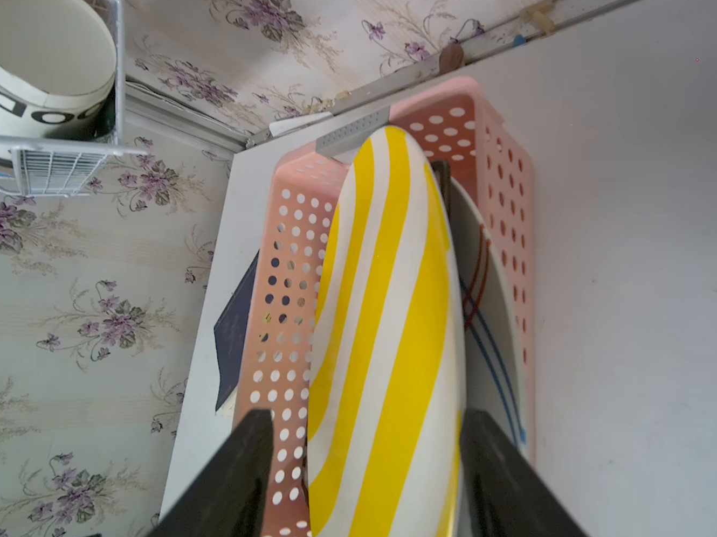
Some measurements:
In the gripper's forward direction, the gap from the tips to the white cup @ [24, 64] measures 13.5 centimeters.
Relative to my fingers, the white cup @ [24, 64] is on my left.
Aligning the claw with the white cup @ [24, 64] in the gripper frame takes 17.3 centimeters left and 7.3 centimeters up.
